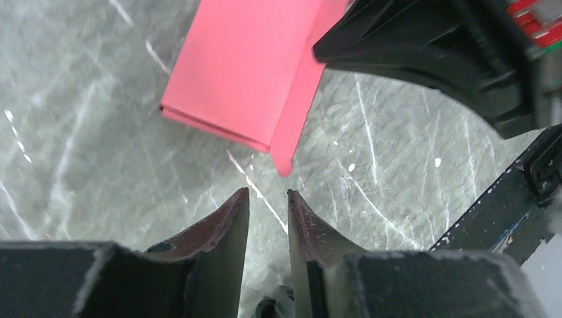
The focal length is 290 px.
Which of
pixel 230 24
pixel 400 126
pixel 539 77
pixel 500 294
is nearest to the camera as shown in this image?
pixel 500 294

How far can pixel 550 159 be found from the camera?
35.0 centimetres

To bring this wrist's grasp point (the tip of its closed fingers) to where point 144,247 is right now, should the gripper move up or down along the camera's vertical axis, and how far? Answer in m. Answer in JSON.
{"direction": "down", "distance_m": 0.049}

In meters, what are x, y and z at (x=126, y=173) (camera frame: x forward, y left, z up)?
(0.212, 0.114, -0.009)

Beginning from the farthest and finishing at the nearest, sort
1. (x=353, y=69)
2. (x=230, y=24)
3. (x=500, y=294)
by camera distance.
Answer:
(x=230, y=24), (x=353, y=69), (x=500, y=294)

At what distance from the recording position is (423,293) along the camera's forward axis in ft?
0.102

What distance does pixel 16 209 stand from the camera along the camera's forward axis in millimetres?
192

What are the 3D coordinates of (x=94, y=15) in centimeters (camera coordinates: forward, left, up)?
(19.9, 13.1, 10.2)

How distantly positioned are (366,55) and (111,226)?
0.211 metres

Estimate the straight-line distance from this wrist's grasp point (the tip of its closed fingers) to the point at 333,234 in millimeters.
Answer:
65

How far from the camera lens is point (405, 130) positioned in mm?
290

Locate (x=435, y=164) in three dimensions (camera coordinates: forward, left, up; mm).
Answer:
(305, -166, -4)

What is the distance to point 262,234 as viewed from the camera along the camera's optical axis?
0.816 ft

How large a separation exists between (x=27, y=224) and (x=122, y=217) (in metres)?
0.059

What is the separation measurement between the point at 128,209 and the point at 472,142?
354 millimetres

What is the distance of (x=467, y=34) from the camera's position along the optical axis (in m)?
0.118

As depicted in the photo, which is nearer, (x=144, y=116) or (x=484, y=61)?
(x=484, y=61)

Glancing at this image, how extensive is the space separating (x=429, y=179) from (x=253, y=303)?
0.217m

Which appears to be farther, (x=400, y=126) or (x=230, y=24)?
(x=400, y=126)

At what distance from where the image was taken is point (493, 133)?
0.330m

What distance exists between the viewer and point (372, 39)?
159 millimetres

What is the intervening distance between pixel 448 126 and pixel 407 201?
9.4 cm

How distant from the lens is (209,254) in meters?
0.069

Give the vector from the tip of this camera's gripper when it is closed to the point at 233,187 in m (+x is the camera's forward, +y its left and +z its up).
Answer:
(0.089, 0.033, -0.004)

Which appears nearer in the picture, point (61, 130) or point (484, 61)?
point (484, 61)

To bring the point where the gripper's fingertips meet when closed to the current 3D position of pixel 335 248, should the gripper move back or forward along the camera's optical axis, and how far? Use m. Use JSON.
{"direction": "back", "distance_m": 0.073}

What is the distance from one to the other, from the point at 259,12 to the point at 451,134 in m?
0.241
